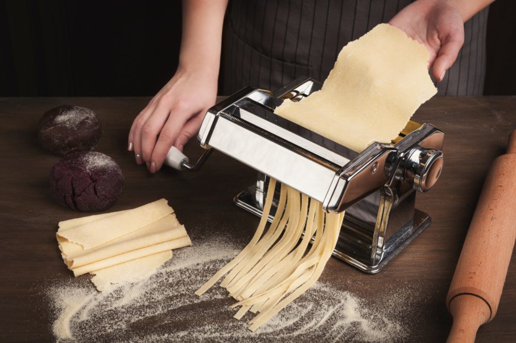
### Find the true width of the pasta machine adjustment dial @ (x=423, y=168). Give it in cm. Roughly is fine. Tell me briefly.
The pasta machine adjustment dial @ (x=423, y=168) is roughly 4 centimetres across.

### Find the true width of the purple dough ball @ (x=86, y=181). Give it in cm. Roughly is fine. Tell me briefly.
The purple dough ball @ (x=86, y=181) is roughly 7 centimetres across.

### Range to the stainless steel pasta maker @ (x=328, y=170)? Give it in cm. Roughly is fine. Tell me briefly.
Measured from the camera, the stainless steel pasta maker @ (x=328, y=170) is 74 centimetres away.

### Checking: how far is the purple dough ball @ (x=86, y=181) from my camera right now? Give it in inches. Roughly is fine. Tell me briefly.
Along the camera's viewing axis, the purple dough ball @ (x=86, y=181) is 34 inches out.

